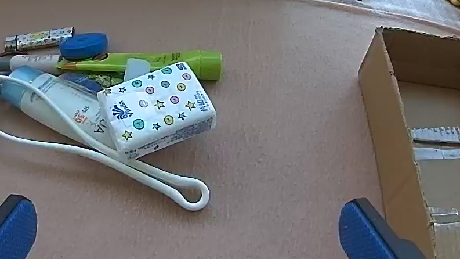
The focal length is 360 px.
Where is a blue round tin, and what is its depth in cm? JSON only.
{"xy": [83, 45], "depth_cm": 33.6}
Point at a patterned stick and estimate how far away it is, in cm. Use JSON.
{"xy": [40, 39], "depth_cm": 36.6}
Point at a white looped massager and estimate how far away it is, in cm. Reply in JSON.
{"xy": [92, 154], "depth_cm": 26.5}
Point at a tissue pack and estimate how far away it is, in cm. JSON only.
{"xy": [159, 111], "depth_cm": 25.0}
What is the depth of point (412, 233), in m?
0.194
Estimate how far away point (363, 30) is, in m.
0.398
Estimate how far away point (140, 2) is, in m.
0.425
